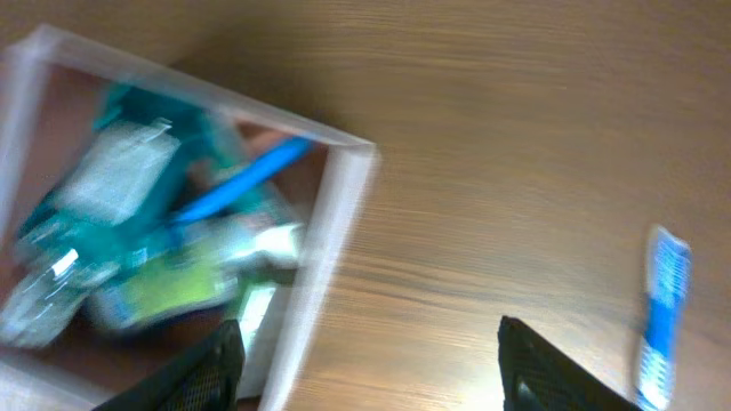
In the direction the gripper is pointing, how far off is the toothpaste tube in cm? Tell me briefly.
About 15.0 centimetres.

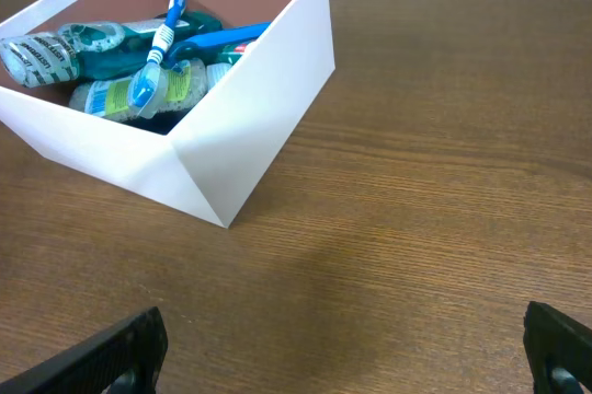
In the direction the gripper is pointing, how far off is the teal bottle at pixel column 99, row 49 in cm? Tell me briefly.
About 20.6 centimetres.

